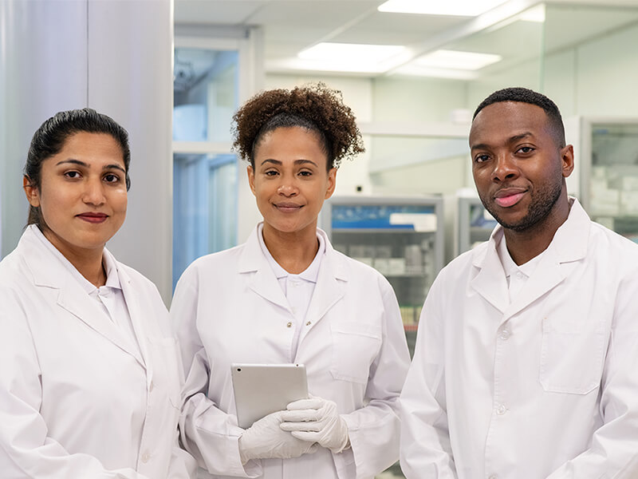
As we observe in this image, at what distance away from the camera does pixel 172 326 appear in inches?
73.9

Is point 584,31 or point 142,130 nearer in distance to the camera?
point 142,130

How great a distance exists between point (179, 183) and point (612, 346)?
4.41 meters

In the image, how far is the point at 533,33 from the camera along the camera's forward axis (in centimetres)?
471

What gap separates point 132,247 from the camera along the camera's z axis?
211cm

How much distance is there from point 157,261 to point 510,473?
1222mm

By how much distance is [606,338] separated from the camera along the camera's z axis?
144 cm

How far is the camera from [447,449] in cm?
167

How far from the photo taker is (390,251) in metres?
4.92

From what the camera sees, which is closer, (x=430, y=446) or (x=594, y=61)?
(x=430, y=446)

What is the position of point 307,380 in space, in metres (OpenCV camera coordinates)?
(-0.03, 0.36, 1.77)

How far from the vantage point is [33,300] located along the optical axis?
141 cm

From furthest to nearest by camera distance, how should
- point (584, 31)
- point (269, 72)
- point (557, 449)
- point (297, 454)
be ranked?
point (269, 72)
point (584, 31)
point (297, 454)
point (557, 449)

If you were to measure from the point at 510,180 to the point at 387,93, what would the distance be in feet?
18.3

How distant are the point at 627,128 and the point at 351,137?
10.1ft

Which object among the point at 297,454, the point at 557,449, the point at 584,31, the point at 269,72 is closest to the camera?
the point at 557,449

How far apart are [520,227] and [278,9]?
3.68 meters

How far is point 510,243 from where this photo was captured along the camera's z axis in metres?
1.64

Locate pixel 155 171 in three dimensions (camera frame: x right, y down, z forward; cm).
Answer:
(-50, -21, 211)

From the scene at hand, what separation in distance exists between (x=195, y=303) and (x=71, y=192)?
0.57m

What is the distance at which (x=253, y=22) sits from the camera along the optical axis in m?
5.17

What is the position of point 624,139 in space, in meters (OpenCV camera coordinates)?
(1.98, -0.65, 4.48)

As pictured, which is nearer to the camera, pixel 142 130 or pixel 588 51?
pixel 142 130
